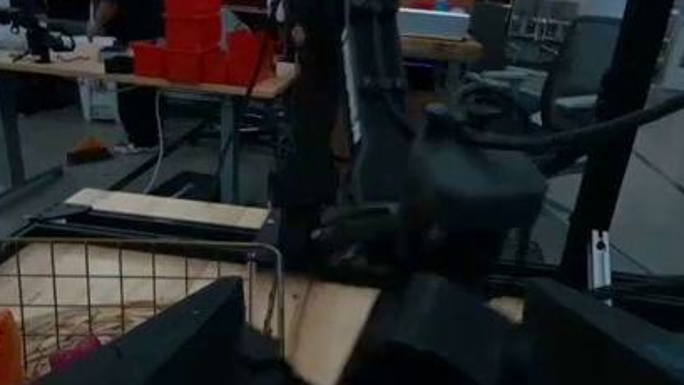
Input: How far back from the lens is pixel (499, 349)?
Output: 21.1 centimeters.
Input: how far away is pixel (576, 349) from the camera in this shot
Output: 8.7 centimeters.
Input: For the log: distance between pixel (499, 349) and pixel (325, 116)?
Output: 41.7 centimeters.
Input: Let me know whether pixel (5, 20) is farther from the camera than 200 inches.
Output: No.
